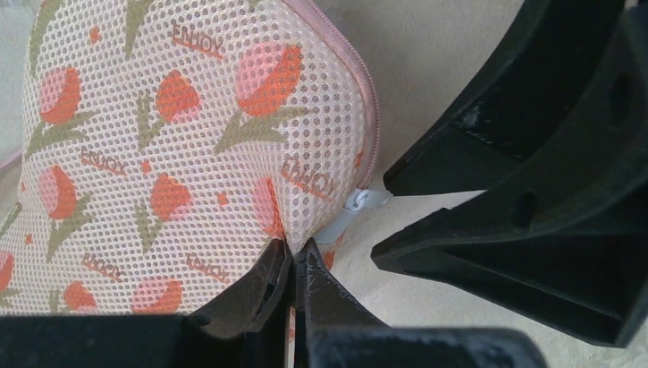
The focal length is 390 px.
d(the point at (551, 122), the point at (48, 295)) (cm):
23.5
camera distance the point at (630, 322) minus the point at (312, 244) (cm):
-3.4
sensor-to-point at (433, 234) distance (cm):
11.7
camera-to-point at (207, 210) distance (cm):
15.7
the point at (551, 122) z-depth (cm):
12.0
